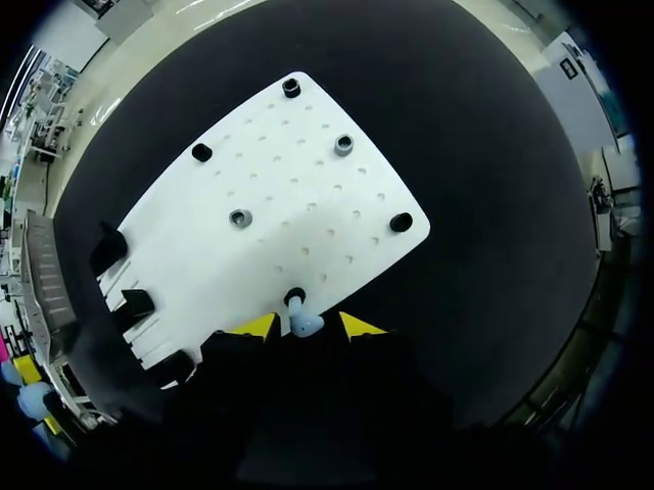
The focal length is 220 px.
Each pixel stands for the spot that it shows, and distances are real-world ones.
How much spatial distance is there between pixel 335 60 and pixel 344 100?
4.9cm

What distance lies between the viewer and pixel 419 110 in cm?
13.3

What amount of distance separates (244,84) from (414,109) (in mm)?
140

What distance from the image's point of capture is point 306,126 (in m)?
0.134

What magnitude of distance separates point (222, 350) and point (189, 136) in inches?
6.40

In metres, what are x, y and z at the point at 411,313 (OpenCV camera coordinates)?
(0.067, 0.052, 0.132)

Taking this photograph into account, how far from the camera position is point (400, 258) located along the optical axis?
0.133 m

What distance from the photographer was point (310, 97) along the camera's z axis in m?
0.134

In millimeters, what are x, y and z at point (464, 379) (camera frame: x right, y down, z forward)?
(135, 127, 128)

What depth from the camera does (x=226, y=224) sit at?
0.137m

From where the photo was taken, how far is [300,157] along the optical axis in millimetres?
134

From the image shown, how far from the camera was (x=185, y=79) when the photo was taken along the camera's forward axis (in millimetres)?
147

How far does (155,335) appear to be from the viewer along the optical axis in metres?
0.141

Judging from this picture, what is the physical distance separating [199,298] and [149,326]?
2.93 inches

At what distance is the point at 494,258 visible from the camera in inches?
5.06

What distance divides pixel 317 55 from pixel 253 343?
0.214 m

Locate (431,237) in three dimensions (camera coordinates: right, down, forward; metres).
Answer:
(0.080, -0.001, 0.132)

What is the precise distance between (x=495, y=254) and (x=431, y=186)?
80mm
